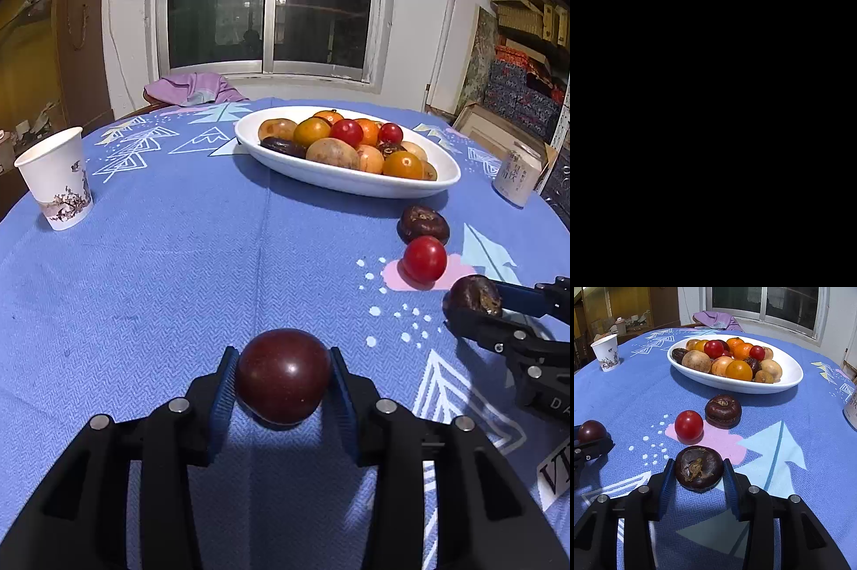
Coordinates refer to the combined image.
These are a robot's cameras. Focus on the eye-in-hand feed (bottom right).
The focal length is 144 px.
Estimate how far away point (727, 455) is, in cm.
13.9
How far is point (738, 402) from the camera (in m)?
0.16
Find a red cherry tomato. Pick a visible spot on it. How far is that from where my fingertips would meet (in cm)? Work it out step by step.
Where the fingertips would meet: at (700, 465), depth: about 12.9 cm
Red cherry tomato: at (688, 425), depth: about 13.4 cm
Forward = object depth - fingertip depth = 13.4 - 12.9 = 0.5 cm
Right of the fingertips: about -1.1 cm
Down from the fingertips: about -3.7 cm
Straight-line distance = sqrt(forward^2 + right^2 + down^2) = sqrt(0.5^2 + (-1.1)^2 + (-3.7)^2) = 3.9 cm
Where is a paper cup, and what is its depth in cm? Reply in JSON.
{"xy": [607, 352], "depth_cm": 25.5}
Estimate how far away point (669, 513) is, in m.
0.10
